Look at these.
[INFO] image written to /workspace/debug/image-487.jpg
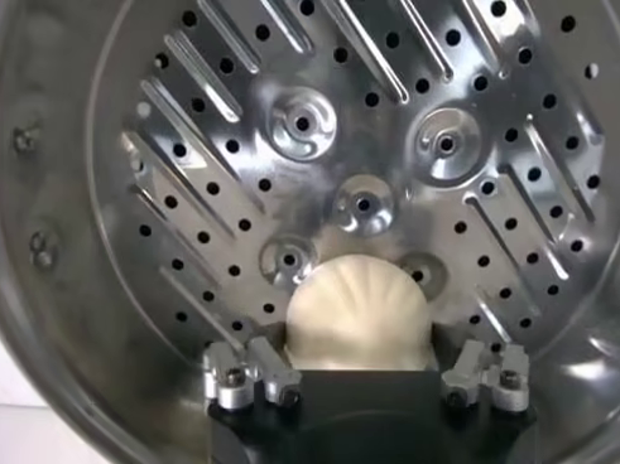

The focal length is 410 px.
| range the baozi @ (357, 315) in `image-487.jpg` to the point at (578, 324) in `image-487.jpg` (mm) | 124 |
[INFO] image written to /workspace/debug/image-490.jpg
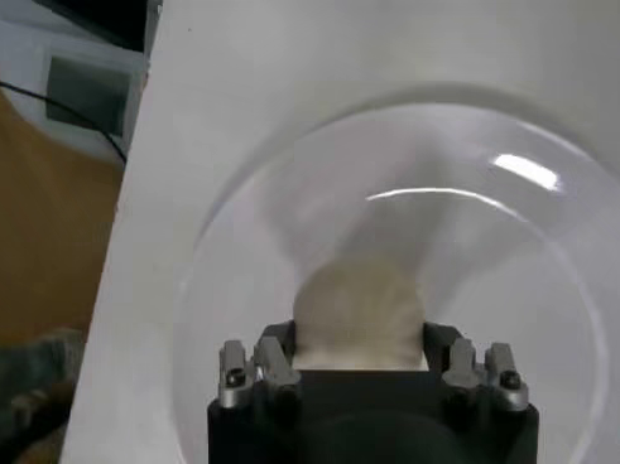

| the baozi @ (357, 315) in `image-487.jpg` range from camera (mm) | 224 |
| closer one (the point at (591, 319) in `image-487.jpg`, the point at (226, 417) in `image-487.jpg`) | point at (226, 417) in `image-487.jpg` |
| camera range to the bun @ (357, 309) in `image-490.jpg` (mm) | 215 |
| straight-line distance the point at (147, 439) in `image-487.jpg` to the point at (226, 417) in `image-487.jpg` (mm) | 79 |
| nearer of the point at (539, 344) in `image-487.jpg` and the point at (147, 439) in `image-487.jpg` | point at (147, 439) in `image-487.jpg` |
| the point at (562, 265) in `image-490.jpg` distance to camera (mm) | 249 |
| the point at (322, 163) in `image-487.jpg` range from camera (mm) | 212 |
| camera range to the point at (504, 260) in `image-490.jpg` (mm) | 256 |
